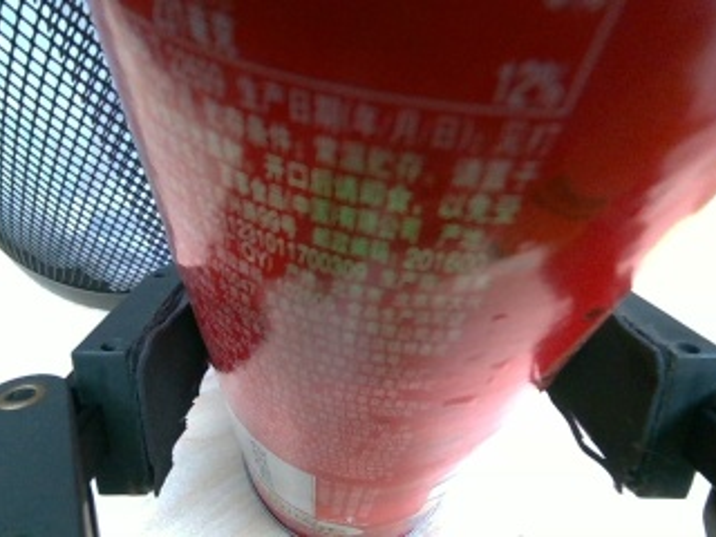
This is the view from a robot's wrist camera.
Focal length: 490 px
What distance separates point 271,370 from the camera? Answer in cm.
6.3
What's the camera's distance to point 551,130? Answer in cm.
3.5
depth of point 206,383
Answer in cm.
17.2
